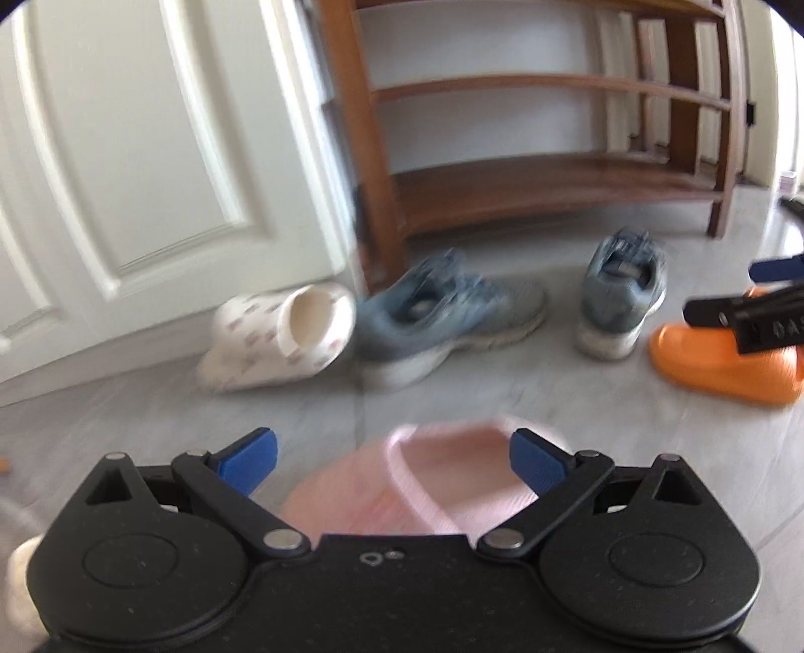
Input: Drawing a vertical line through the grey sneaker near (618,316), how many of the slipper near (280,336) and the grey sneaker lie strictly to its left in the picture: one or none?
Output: one
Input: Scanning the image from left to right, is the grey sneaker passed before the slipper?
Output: no
